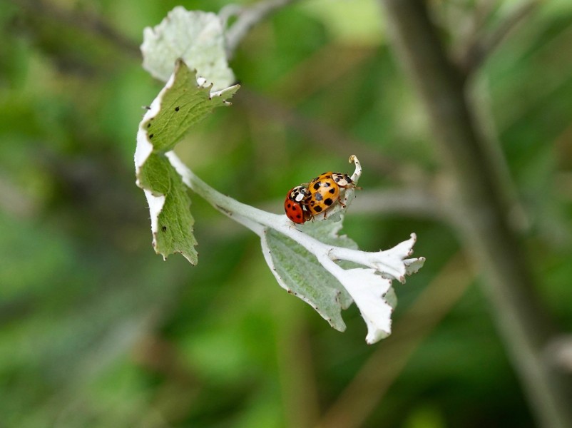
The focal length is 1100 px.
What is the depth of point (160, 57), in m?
0.175
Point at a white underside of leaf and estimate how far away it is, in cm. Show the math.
Location: (188, 46)
Edge pixels: (143, 34), (226, 57)
Span in the image = sqrt((226 - 143)**2 + (57 - 34)**2) = 86 px
Physical span ~ 1.4 cm
Distance from the camera = focal length * physical span / span in the image = 1100 * 1.4 / 86 = 17.9 cm
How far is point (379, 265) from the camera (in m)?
0.145
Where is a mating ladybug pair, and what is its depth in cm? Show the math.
Location: (315, 196)
Edge pixels: (286, 214), (349, 176)
Span in the image = sqrt((349 - 286)**2 + (214 - 176)**2) = 74 px
Physical span ~ 1.1 cm
Distance from the camera = focal length * physical span / span in the image = 1100 * 1.1 / 74 = 16.4 cm
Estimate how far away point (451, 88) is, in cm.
22.5
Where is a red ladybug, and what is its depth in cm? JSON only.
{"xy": [297, 205], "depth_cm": 15.7}
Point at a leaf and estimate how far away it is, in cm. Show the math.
Location: (159, 167)
Edge pixels: (163, 257), (182, 61)
Span in the image = sqrt((182 - 163)**2 + (257 - 61)**2) = 197 px
Physical span ~ 2.6 cm
Distance from the camera = focal length * physical span / span in the image = 1100 * 2.6 / 197 = 14.5 cm
